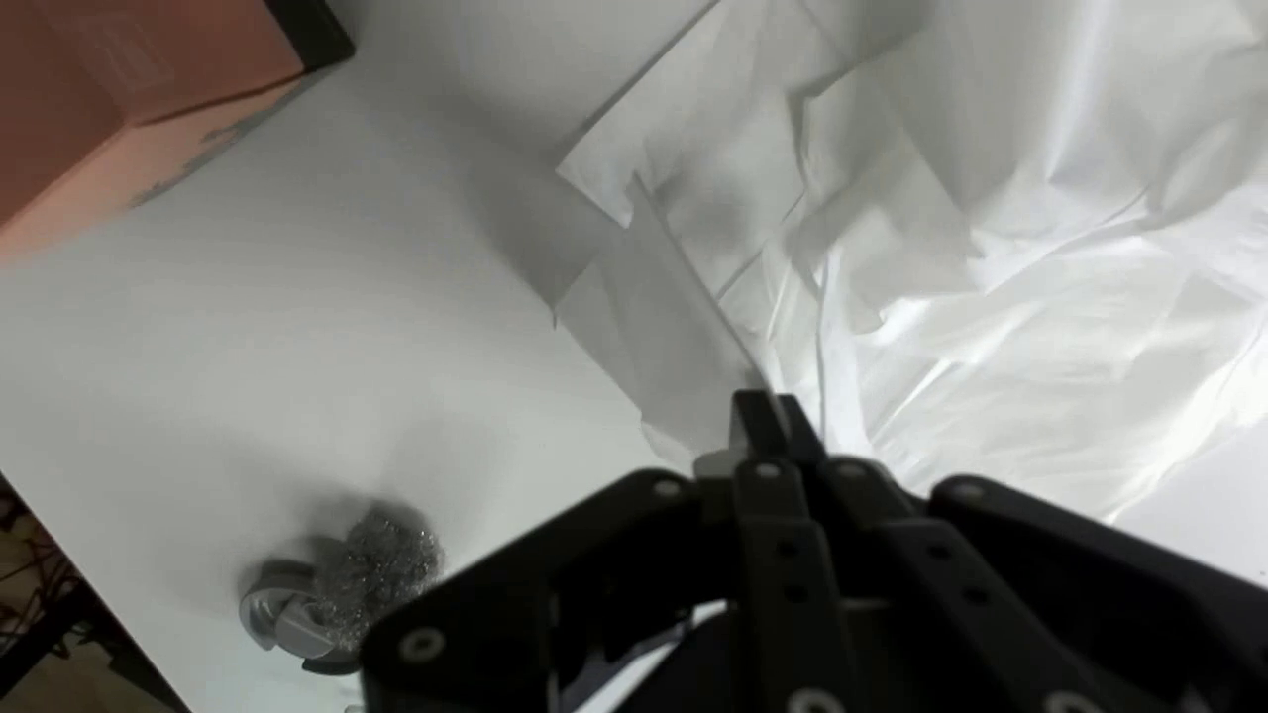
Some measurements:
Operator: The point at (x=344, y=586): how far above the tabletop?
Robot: 0.022 metres
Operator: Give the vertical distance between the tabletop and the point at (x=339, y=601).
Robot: 0.025 metres
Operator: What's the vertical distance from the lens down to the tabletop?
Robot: 0.285 metres
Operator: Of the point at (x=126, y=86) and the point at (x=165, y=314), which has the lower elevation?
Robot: The point at (x=165, y=314)
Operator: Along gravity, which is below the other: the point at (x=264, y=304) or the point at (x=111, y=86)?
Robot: The point at (x=264, y=304)
